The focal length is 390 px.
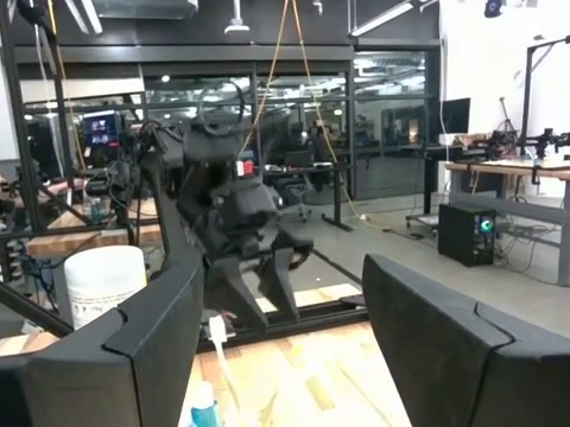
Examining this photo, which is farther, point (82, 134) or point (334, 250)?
point (334, 250)

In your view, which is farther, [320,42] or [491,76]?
[320,42]

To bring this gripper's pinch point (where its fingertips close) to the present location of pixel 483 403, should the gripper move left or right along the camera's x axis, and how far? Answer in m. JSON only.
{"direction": "right", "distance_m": 0.031}

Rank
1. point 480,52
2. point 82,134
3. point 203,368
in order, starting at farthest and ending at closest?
point 480,52 → point 82,134 → point 203,368

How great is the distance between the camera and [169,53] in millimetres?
4680

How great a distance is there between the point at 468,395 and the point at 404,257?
385.6 cm

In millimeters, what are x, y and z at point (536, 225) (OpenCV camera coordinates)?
(2130, 105, 3444)

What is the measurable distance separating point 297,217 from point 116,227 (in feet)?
13.061

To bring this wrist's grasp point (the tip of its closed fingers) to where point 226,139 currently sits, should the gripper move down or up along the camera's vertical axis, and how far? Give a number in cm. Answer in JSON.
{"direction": "up", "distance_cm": 10.0}

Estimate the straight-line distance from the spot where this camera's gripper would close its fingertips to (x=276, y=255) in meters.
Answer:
0.311

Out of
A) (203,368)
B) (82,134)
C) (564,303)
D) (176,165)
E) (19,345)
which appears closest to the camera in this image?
(176,165)

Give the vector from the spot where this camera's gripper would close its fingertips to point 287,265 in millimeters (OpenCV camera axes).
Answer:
(1, 39, 315)

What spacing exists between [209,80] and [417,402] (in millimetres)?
5212

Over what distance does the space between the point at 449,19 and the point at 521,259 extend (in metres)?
3.468

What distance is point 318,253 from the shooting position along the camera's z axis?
12.711ft

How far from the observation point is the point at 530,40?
4399 mm

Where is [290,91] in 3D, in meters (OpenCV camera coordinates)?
(0.061, -1.623, 5.146)

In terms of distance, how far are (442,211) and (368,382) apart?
11.147 feet

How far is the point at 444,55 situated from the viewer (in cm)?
533.1

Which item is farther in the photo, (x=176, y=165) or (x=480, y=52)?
(x=480, y=52)

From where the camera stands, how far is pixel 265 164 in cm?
505.5

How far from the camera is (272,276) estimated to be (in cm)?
41.9

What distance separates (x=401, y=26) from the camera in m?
5.325

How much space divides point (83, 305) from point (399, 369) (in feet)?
1.650

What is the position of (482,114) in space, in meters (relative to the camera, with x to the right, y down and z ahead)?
(2.384, -1.204, 4.838)

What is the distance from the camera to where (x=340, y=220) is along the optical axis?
5.239m

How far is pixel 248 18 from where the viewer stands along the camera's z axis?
15.958 feet
